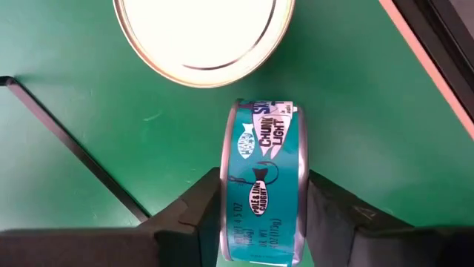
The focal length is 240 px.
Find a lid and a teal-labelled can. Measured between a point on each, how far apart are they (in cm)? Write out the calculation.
Lid: pixel (203, 41), depth ≈ 10.4 cm
Teal-labelled can: pixel (264, 164), depth ≈ 8.8 cm
Difference in the image plane ≈ 5.7 cm
Depth difference = 10.4 − 8.8 = 1.6 cm
Total distance = √(difference in the image plane² + depth difference²) = √(5.7² + 1.6²) = 5.9 cm
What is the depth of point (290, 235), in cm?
8.7
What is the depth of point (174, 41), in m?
0.107
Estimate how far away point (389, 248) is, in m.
0.047
